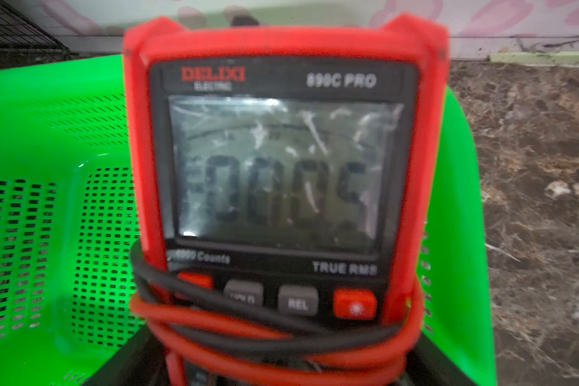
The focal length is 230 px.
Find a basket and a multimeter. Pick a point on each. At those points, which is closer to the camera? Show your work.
Basket: pixel (47, 231), depth ≈ 22.5 cm
Multimeter: pixel (285, 124), depth ≈ 5.9 cm
Comparison: 5.9 < 22.5
Answer: multimeter
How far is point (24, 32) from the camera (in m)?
0.26
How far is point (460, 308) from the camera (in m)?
0.11
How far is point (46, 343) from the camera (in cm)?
21.4
